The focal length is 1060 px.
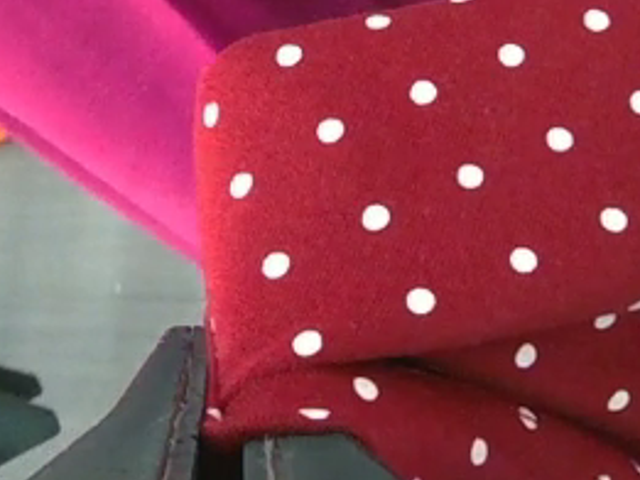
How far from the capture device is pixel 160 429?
100 millimetres

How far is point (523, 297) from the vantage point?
118 millimetres

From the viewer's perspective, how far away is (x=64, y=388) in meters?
0.812

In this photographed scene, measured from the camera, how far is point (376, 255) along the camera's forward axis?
0.383ft

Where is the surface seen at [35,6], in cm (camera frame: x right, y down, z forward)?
(-7.4, -6.1, 27.1)

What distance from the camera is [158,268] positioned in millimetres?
756

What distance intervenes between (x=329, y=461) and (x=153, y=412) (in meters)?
0.021

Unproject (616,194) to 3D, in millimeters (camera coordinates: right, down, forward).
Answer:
(33, -5, 121)

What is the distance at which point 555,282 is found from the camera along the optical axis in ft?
0.390

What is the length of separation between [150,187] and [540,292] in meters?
0.195

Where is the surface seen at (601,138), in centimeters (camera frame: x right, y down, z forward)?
(3.2, -1.2, 12.2)

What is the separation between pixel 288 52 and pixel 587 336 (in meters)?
0.048

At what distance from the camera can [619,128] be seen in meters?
0.122

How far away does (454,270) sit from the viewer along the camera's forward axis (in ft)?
0.384

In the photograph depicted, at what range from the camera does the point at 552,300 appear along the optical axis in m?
0.119
